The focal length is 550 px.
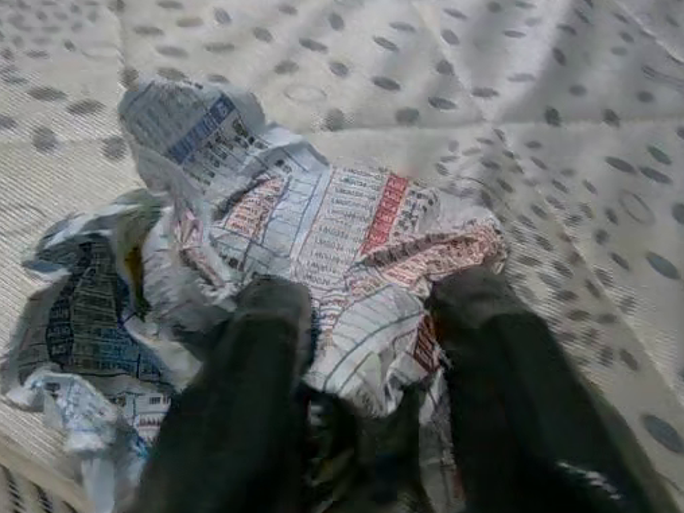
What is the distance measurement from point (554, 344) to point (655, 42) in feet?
0.595

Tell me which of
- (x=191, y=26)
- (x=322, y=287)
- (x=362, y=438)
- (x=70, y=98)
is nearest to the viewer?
(x=362, y=438)

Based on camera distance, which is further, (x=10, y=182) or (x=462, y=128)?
(x=462, y=128)

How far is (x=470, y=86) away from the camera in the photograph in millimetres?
171

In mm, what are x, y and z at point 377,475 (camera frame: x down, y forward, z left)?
(36, 89, -6)

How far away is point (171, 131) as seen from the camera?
119mm

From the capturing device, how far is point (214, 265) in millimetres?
102

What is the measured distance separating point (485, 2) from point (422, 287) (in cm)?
14.7

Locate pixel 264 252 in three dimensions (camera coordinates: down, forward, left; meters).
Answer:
(-0.001, 0.110, 0.016)

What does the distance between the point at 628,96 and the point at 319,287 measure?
0.446 feet

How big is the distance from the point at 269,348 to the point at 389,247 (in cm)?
4.9

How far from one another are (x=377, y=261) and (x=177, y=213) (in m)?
0.041

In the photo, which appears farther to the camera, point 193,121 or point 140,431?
point 193,121

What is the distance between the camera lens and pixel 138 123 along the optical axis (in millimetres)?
117

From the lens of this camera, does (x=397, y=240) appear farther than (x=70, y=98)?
No

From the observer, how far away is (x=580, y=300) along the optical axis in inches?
4.68

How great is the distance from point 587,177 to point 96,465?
136 millimetres

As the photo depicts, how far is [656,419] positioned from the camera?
10.2 cm

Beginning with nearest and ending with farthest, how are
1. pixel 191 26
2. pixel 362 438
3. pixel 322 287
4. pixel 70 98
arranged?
pixel 362 438
pixel 322 287
pixel 70 98
pixel 191 26

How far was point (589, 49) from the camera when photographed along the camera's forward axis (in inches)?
7.64

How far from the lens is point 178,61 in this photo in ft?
0.516

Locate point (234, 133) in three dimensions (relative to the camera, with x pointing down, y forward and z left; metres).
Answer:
(-0.029, 0.128, 0.025)

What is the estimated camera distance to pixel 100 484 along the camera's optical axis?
7.8 centimetres
